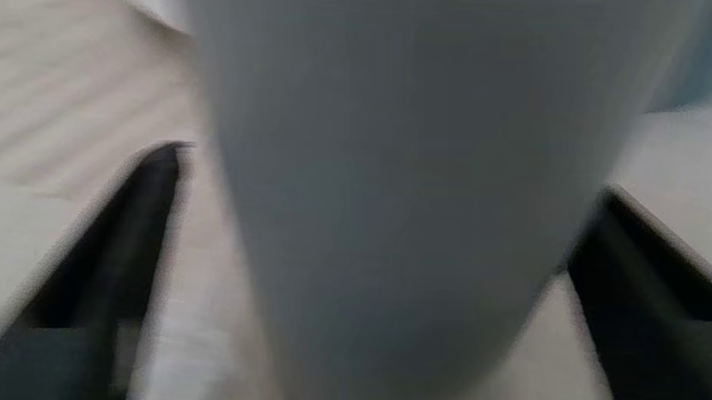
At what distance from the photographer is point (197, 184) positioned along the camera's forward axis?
204 mm

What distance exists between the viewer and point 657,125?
0.24 metres

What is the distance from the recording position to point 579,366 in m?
0.16

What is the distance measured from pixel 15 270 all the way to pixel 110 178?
50mm

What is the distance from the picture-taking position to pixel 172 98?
25.0 cm

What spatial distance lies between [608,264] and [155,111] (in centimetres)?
20.3

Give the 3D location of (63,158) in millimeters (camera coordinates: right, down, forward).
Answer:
(-118, -17, 215)

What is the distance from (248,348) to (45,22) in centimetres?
25.5

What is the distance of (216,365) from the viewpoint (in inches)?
5.89

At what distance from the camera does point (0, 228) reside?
0.18m

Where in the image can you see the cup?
(429, 209)

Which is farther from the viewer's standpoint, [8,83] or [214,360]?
[8,83]

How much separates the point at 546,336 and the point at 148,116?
180 mm

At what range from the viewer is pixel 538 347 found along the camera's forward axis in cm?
15.9

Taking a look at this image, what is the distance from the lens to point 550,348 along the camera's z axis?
159mm

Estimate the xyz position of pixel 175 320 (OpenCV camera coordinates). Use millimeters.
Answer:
(-53, 35, 160)

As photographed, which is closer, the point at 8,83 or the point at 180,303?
the point at 180,303
